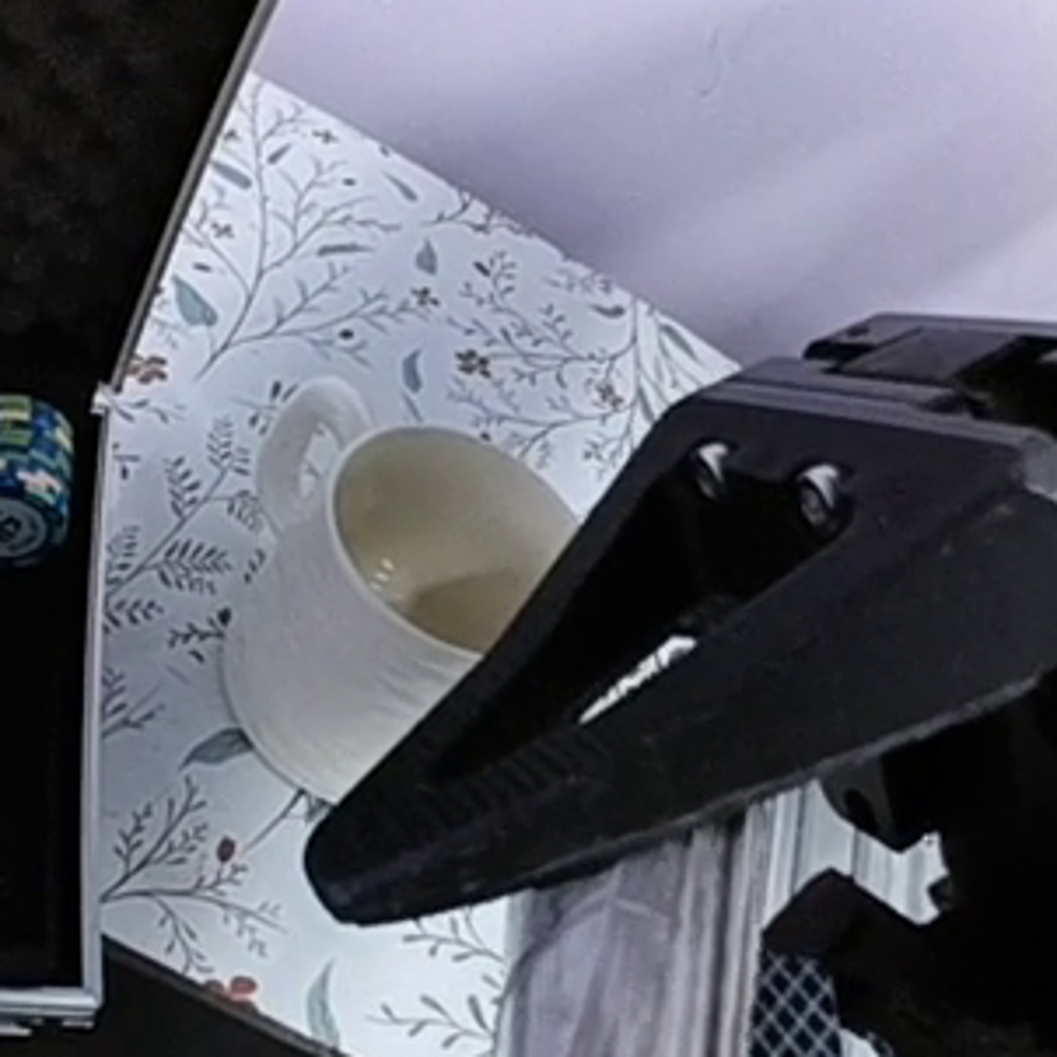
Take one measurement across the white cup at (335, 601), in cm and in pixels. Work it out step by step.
Real size: about 11.3 cm
Edge pixels: (246, 729), (455, 430)
Size in the image = sqrt((455 - 246)^2 + (729 - 430)^2) = 365 px
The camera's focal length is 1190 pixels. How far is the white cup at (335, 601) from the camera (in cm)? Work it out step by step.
Depth = focal length * real size / size in the image = 1190 * 11.3 / 365 = 36.8 cm
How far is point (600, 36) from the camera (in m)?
0.612
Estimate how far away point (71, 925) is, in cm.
27.4
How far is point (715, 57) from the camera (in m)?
0.605
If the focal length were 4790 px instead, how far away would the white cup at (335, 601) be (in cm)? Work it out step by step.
Depth = focal length * real size / size in the image = 4790 * 11.3 / 365 = 148.3 cm
